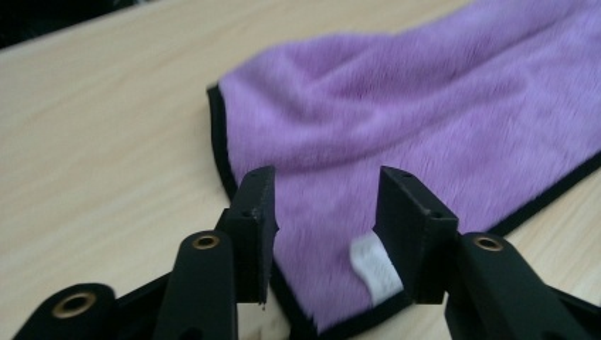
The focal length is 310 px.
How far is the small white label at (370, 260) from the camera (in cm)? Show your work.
True size: about 3.1 cm
Edge pixels: (359, 238), (388, 297)
Size in pixels = sqrt((388 - 359)^2 + (297 - 238)^2) = 66 px
Depth = focal length * true size / size in pixels = 310 * 3.1 / 66 = 14.6 cm
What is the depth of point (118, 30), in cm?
29.9
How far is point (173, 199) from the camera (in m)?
0.183
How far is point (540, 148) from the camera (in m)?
0.193
